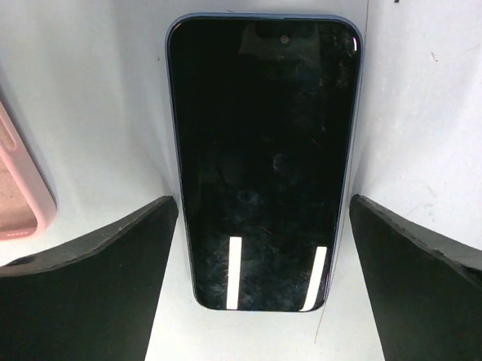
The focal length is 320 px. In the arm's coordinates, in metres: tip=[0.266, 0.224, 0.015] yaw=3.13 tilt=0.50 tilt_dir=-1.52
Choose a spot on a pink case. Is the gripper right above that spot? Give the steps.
Pink case: at (24, 218)
Where the gripper would land: (260, 200)
Gap right in the image ≈ -0.119 m
Gap up in the image ≈ -0.014 m
Image right, in the arm's axes = (cos(yaw), sin(yaw)) = (cos(3.13), sin(3.13)) = (-1.000, 0.012)
Image up, in the arm's axes = (-sin(yaw), cos(yaw)) = (-0.012, -1.000)
Move = gap right * image right + gap up * image up = -0.119 * (-1.000, 0.012) + (-0.014) * (-0.012, -1.000) = (0.119, 0.013) m
New position = tip + move = (0.266, 0.224) + (0.119, 0.013) = (0.385, 0.237) m
Length of the move = sqrt(0.119^2 + 0.013^2) = 0.120 m
Lined up (within 0.02 m)? 0.120 >= 0.02, so no
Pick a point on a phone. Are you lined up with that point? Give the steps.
Phone: at (263, 84)
Where the gripper would land: (260, 200)
Gap right in the image ≈ 0.001 m
Gap up in the image ≈ 0.053 m
Image right, in the arm's axes = (cos(yaw), sin(yaw)) = (cos(3.13), sin(3.13)) = (-1.000, 0.012)
Image up, in the arm's axes = (-sin(yaw), cos(yaw)) = (-0.012, -1.000)
Move = gap right * image right + gap up * image up = 0.001 * (-1.000, 0.012) + 0.053 * (-0.012, -1.000) = (-0.002, -0.053) m
New position = tip + move = (0.266, 0.224) + (-0.002, -0.053) = (0.264, 0.171) m
Length of the move = sqrt((-0.002)^2 + (-0.053)^2) = 0.053 m
Lined up (within 0.02 m)? 0.053 >= 0.02, so no
